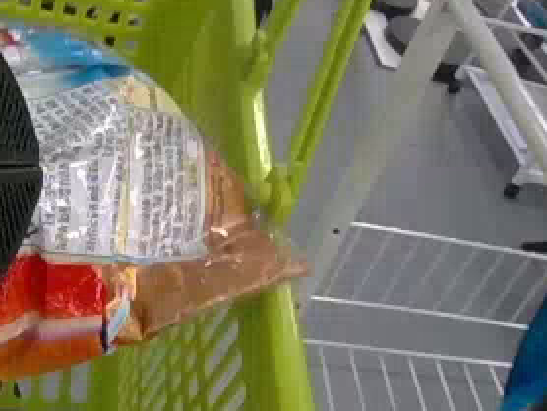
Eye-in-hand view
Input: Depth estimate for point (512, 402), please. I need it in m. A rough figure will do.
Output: 0.47 m
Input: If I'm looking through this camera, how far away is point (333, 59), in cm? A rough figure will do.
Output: 24 cm
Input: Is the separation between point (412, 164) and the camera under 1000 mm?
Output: No
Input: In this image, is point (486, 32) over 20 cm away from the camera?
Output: Yes
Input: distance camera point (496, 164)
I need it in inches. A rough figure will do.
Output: 88 in
